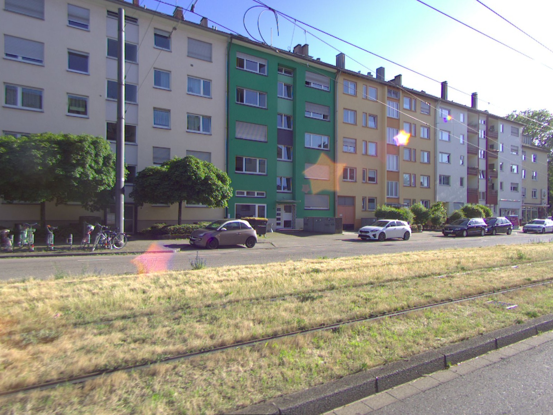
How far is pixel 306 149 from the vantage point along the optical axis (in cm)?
3250

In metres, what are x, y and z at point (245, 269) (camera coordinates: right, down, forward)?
(-0.71, 1.39, 7.85)

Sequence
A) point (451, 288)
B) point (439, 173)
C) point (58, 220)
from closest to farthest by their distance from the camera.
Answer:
point (451, 288) → point (58, 220) → point (439, 173)

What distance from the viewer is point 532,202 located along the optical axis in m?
59.9

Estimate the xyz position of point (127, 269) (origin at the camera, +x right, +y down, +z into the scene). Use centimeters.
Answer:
(-423, 168, 940)

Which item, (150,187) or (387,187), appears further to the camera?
(387,187)

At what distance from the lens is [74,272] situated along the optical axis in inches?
346

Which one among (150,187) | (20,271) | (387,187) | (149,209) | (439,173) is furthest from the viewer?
(439,173)

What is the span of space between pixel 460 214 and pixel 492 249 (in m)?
29.1

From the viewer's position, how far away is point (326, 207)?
33.8 metres

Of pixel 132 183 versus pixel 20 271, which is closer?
pixel 20 271

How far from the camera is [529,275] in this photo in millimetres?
7785

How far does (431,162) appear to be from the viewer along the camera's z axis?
4343 cm

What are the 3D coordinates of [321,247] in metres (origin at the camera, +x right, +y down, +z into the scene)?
(2.20, 1.91, 16.88)

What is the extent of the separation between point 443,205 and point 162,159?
3669cm

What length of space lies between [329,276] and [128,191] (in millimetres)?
20262

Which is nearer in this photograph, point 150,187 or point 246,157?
point 150,187

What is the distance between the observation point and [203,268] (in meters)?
7.86

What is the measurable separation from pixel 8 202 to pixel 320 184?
2472cm

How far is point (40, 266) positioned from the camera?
978cm

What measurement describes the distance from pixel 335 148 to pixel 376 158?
6140 millimetres

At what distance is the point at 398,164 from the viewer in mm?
39362

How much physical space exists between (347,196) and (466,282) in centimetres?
2930
